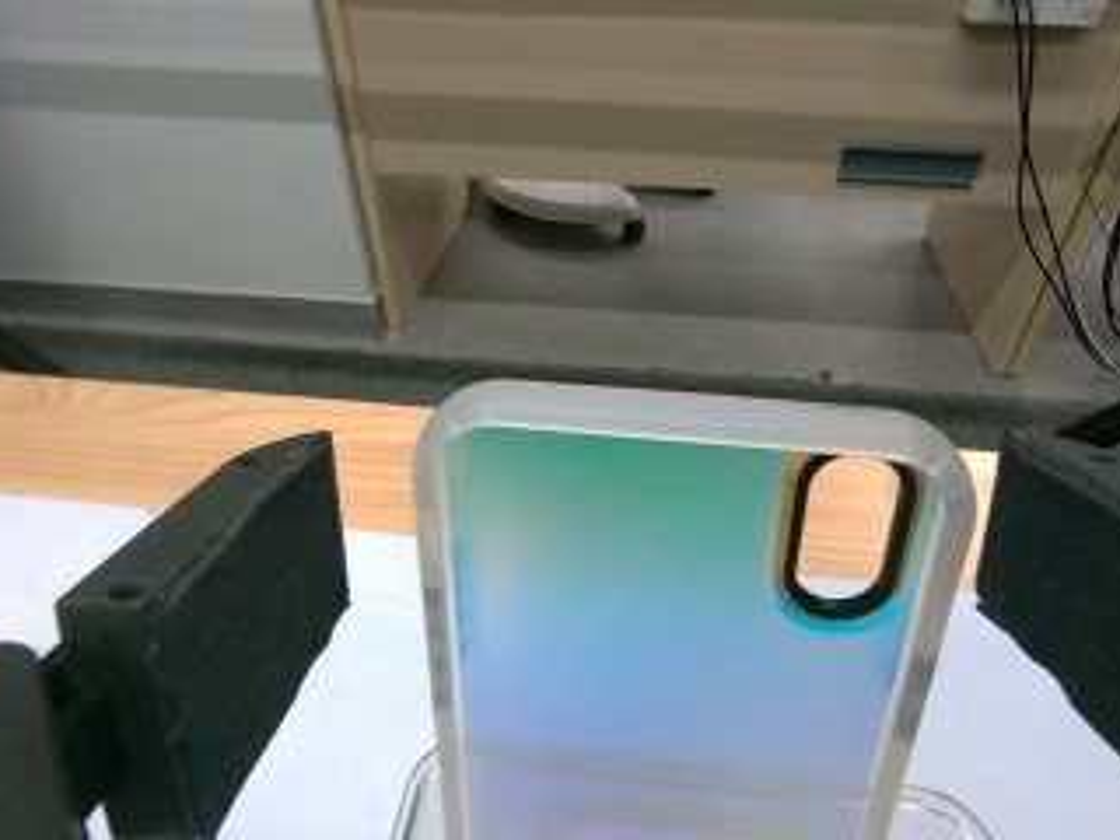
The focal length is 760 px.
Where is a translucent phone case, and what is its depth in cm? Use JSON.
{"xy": [645, 593], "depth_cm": 11.1}
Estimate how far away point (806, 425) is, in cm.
9.8
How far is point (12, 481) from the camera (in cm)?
32.3
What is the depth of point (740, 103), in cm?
116.4
